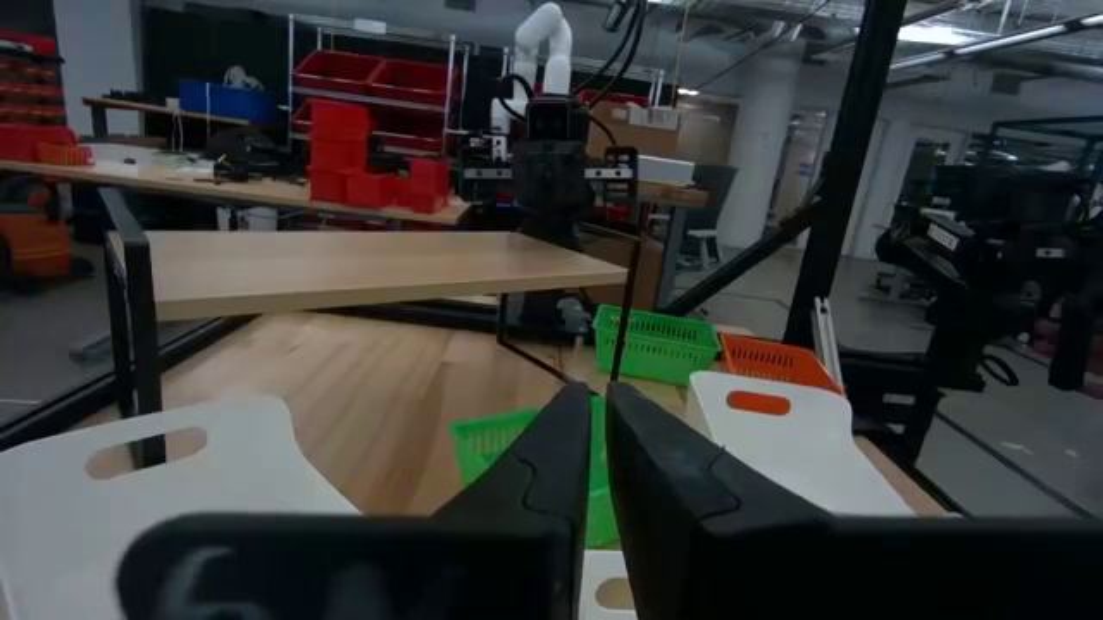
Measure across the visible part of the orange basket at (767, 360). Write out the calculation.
Actual size ≈ 11.5 cm
Edge pixels: (723, 352), (826, 371)
Size in the image = sqrt((826 - 723)^2 + (371 - 352)^2) = 105 px
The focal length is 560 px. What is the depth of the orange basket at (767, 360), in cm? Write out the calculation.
Depth = focal length * actual size / size in the image = 560 * 11.5 / 105 = 61.3 cm
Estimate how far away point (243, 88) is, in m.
4.135
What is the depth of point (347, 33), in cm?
424.3
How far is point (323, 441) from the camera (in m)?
0.455
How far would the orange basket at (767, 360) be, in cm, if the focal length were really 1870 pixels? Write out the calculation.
Depth = focal length * actual size / size in the image = 1870 * 11.5 / 105 = 204.8 cm
